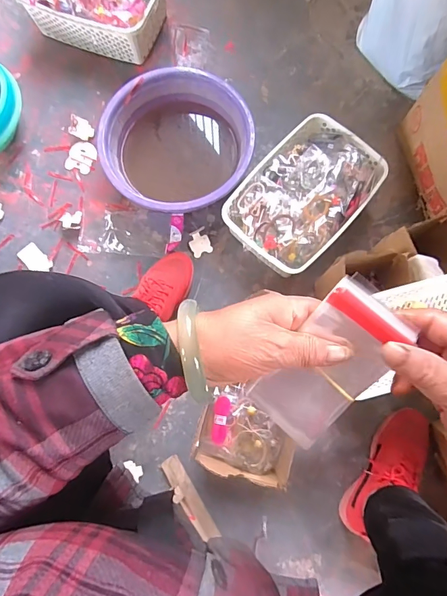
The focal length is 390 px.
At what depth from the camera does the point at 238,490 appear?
27.93 inches

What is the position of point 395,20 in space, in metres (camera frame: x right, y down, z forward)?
(0.339, -0.547, 0.767)

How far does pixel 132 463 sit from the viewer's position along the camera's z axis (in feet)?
2.370

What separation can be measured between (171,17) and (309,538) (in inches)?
45.03

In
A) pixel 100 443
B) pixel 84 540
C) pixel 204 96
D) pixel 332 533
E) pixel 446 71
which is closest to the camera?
pixel 84 540

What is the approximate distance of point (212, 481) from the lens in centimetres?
70.7

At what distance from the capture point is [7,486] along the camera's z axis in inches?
9.56

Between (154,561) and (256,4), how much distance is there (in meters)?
1.100

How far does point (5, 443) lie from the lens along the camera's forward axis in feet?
0.780

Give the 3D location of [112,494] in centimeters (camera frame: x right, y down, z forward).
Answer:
(-11.2, 19.8, 39.1)

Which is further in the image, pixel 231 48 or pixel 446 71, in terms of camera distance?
pixel 231 48

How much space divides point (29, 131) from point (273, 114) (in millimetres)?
538

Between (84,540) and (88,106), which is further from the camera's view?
(88,106)

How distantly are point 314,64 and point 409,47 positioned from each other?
0.205 metres

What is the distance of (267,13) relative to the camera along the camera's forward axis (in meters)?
0.914

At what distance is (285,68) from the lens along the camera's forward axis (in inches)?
34.96

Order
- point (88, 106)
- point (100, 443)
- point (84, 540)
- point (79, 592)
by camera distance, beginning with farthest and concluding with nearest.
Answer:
point (88, 106)
point (100, 443)
point (84, 540)
point (79, 592)

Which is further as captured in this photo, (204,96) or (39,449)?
(204,96)

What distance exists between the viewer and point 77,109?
872mm

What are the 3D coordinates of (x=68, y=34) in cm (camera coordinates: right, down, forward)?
(-33.3, -56.5, 83.6)

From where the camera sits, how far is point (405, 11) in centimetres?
73.8

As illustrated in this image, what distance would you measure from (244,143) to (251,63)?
0.888 feet

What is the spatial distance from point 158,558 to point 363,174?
68.4cm
